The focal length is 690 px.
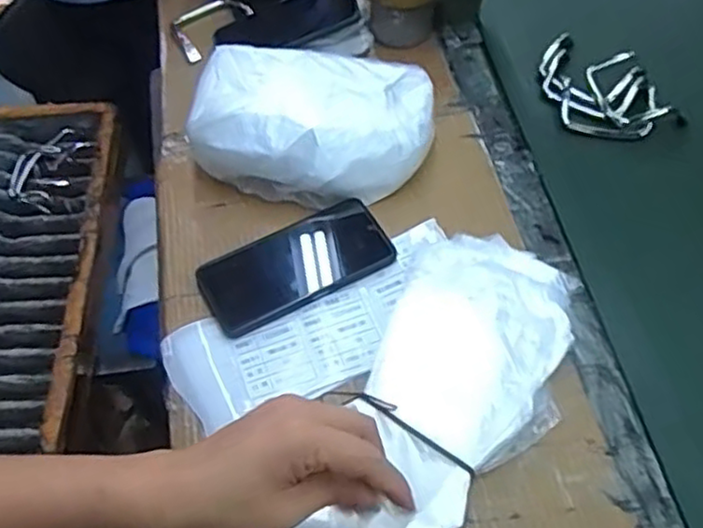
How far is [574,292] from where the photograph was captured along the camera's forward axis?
1.930ft

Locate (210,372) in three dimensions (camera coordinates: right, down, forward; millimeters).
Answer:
(-115, 88, 555)

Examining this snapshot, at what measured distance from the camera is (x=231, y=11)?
81.6 centimetres

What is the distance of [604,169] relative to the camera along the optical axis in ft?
2.21

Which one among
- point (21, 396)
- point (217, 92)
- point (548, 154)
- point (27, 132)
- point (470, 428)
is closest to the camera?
point (470, 428)

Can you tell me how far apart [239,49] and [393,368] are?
13.63 inches

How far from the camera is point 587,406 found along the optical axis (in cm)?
53.8

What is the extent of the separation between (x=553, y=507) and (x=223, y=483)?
26.4cm

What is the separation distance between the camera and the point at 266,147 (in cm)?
61.9

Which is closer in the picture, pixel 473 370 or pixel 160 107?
pixel 473 370

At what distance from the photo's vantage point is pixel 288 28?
0.81 m

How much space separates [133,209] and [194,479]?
69.4cm

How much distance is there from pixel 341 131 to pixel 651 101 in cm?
31.4

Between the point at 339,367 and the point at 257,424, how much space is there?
0.654 ft

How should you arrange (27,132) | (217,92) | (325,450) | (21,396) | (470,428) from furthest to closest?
(27,132) > (21,396) > (217,92) > (470,428) > (325,450)

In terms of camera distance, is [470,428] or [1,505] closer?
[1,505]

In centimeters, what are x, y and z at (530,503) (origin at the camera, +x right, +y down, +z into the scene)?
(12.9, 17.2, 49.9)

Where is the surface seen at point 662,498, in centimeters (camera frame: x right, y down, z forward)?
(22.2, 16.8, 50.1)

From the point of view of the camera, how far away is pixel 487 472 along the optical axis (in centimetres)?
50.6

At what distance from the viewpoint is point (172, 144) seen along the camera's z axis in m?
0.71

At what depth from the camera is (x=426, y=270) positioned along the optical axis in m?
0.58

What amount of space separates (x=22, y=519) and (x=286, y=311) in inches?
10.81

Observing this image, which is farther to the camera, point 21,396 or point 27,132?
point 27,132
